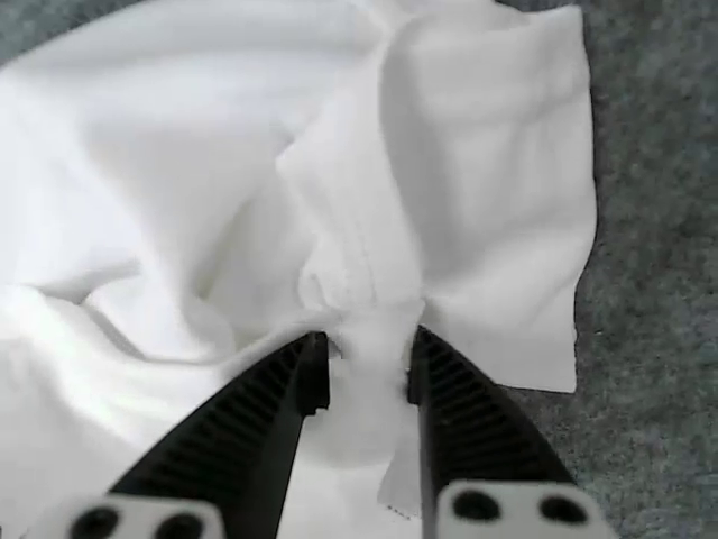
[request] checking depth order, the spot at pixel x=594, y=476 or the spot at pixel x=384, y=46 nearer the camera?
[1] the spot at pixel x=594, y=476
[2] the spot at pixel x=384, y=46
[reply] 2
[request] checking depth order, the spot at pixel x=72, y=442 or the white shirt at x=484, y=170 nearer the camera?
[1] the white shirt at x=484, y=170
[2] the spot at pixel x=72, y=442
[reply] 1
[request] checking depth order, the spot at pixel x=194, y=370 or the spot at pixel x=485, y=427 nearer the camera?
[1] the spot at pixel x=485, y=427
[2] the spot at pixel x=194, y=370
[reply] 1
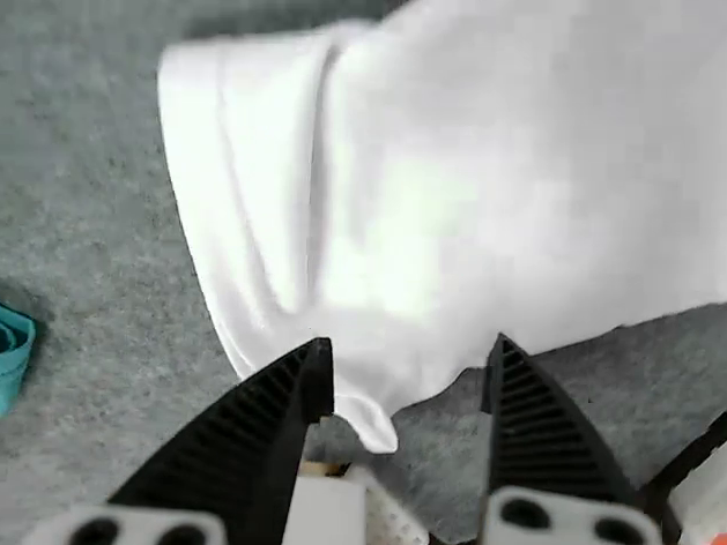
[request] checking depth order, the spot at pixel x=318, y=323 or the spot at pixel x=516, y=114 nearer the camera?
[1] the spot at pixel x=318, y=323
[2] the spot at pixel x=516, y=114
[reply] 2
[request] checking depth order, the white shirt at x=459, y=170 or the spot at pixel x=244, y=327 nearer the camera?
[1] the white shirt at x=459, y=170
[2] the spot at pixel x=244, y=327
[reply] 1
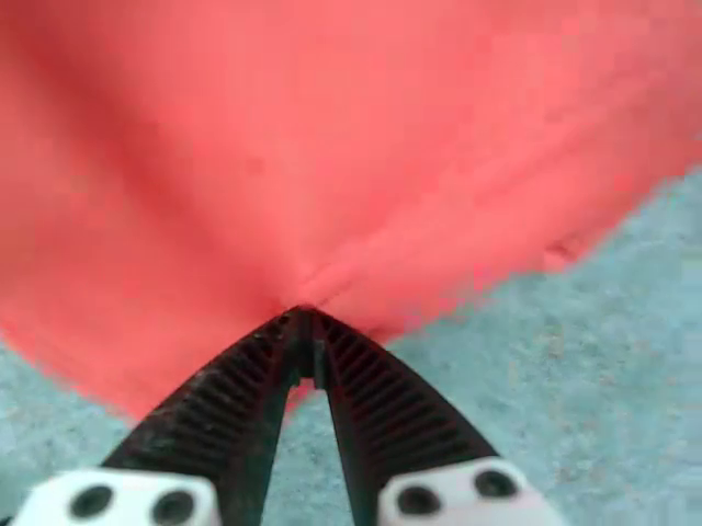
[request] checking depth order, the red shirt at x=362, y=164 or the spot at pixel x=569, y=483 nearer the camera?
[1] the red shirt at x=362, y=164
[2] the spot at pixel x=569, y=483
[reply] 1
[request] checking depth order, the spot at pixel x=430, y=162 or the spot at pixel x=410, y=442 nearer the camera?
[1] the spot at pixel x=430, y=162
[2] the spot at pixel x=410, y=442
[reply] 2
